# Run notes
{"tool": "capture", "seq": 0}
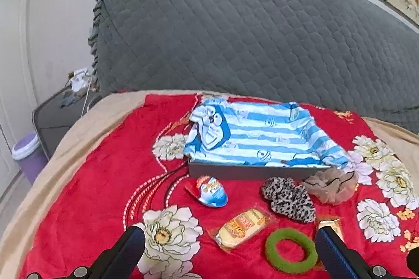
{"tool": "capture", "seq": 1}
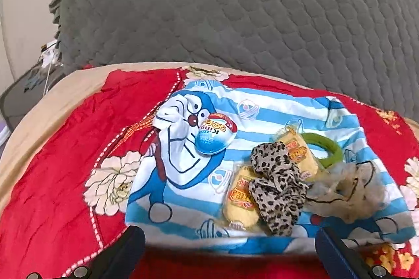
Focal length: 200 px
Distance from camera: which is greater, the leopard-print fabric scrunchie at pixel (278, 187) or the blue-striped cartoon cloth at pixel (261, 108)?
blue-striped cartoon cloth
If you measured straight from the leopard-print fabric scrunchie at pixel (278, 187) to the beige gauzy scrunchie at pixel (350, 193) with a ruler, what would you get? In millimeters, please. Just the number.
95
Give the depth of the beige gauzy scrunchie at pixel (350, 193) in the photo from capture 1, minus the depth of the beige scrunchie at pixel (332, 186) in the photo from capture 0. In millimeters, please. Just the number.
-127
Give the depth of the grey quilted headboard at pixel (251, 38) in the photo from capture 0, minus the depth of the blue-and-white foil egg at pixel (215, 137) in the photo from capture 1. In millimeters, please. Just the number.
393
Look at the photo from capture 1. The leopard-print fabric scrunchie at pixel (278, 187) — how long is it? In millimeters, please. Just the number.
98
